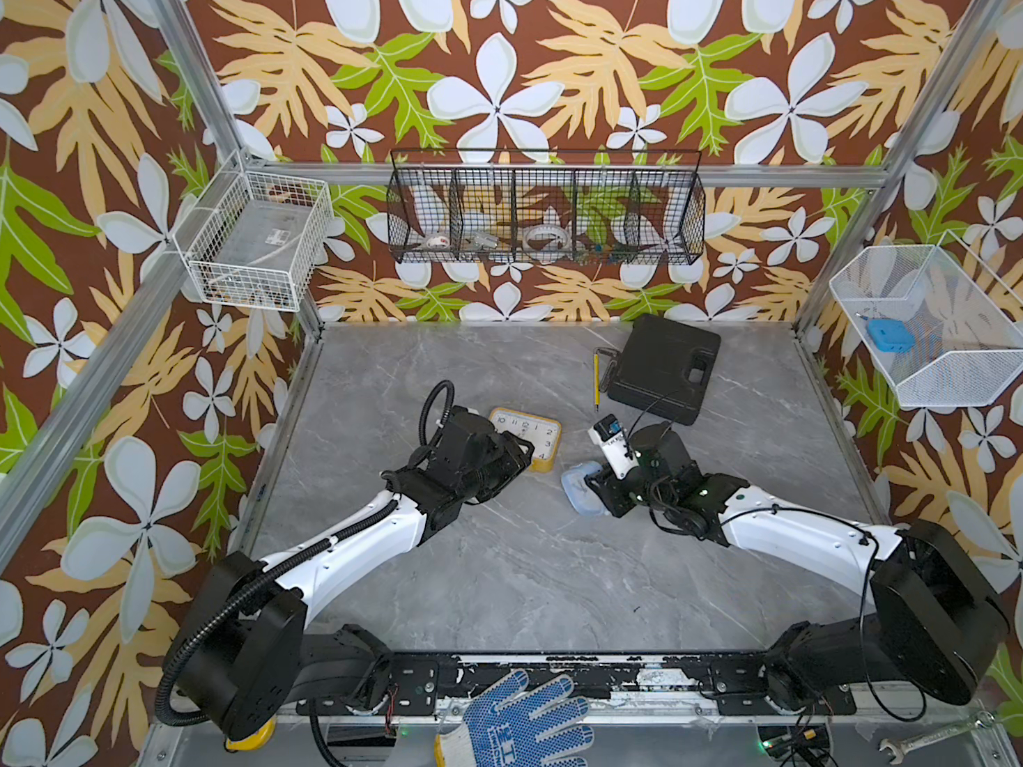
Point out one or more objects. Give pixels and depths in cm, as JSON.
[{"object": "black wire basket", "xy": [456, 205], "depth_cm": 98.1}, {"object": "black plastic tool case", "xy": [663, 368], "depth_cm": 106.9}, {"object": "blue object in basket", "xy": [888, 334], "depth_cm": 84.9}, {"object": "yellow pencil", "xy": [597, 364], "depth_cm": 115.0}]
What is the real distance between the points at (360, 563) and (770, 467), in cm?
79.6
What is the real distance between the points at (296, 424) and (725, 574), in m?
0.88
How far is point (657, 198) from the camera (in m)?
0.98
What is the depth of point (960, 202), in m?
0.81
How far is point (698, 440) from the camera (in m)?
1.03
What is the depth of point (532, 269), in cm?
114.6
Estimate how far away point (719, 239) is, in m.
1.09
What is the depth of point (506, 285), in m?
1.19
